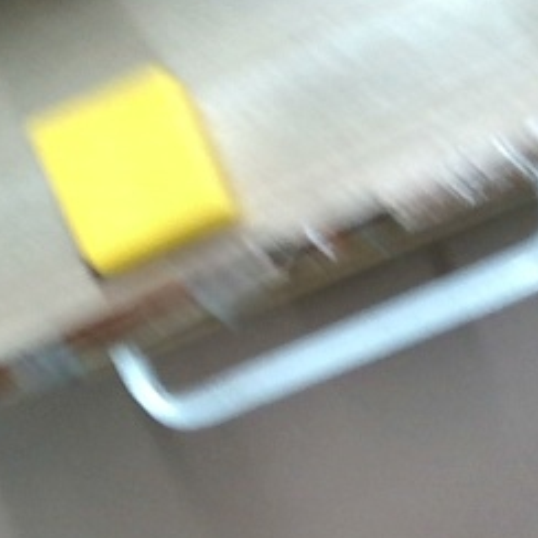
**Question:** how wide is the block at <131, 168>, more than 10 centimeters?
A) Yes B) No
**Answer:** B

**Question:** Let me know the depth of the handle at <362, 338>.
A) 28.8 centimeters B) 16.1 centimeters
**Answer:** A

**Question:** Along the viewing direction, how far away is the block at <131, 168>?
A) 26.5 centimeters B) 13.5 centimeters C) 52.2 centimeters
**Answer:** A

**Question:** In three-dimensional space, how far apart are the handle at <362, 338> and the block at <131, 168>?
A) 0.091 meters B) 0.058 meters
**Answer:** A

